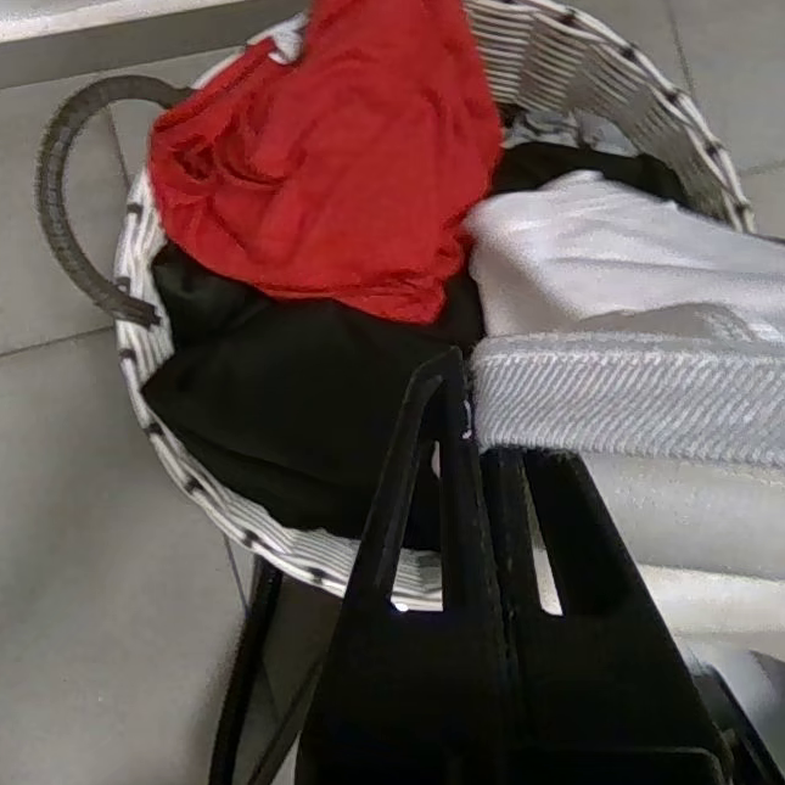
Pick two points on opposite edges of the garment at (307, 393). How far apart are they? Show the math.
Real size: about 13.3 cm
Edge pixels: (295, 527), (317, 299)
Size in pixels = sqrt((317 - 295)^2 + (527 - 299)^2) = 229 px
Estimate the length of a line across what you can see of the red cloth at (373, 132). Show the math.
Real size: about 17.5 cm
Edge pixels: (190, 98), (498, 156)
Size in pixels = sqrt((498 - 190)^2 + (156 - 98)^2) = 313 px
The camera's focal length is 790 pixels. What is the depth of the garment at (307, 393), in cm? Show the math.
Distance from the camera = focal length * real size / size in pixels = 790 * 13.3 / 229 = 45.9 cm
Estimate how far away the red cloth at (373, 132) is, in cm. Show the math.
Distance from the camera = focal length * real size / size in pixels = 790 * 17.5 / 313 = 44.2 cm
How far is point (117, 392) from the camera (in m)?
0.743
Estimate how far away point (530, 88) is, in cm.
55.0
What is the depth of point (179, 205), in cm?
44.6
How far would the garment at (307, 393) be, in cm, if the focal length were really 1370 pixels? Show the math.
Distance from the camera = focal length * real size / size in pixels = 1370 * 13.3 / 229 = 79.6 cm
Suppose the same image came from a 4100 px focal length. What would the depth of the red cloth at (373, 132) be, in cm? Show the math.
Distance from the camera = focal length * real size / size in pixels = 4100 * 17.5 / 313 = 229.2 cm
